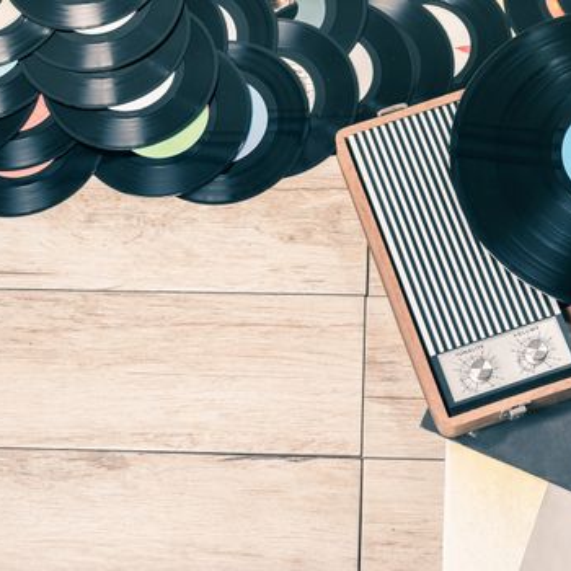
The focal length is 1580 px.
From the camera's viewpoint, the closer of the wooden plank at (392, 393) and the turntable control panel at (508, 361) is the turntable control panel.
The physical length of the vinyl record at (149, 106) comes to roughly 17 cm.
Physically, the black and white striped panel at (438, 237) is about 22 cm in length.
